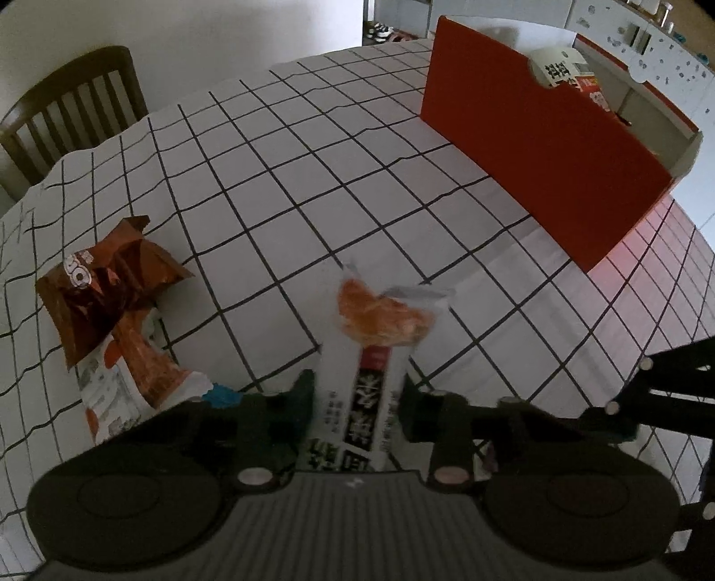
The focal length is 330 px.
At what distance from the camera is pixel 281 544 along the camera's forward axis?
0.043 metres

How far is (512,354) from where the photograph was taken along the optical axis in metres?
0.177

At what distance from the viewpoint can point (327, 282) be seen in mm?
195

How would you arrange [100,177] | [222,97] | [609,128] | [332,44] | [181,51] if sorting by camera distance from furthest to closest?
[332,44], [181,51], [222,97], [100,177], [609,128]

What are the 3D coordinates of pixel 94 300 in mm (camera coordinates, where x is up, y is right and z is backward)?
(0, -138, -140)

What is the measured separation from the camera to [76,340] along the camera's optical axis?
0.134 meters

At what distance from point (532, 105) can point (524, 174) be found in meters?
0.056

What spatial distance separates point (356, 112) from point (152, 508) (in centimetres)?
31.8

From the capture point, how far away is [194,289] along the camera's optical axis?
0.189m

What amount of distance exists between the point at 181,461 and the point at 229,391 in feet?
0.321

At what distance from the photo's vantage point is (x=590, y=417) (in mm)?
123

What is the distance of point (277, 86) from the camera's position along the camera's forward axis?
30.0cm

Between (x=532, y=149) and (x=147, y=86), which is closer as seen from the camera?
(x=532, y=149)

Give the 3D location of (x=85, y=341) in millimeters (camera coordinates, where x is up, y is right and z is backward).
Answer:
(-22, -145, -138)

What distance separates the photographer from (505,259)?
0.207 m

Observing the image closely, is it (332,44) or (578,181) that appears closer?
(578,181)

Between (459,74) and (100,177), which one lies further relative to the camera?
(100,177)

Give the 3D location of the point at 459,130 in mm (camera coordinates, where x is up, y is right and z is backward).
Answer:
(142, 89, -245)

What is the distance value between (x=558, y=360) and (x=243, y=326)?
7.41 inches

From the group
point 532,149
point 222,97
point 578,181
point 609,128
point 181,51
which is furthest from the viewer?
point 181,51

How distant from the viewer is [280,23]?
2.424 feet

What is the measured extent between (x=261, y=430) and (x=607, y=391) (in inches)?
8.29

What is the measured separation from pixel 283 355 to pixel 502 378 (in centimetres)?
12.1
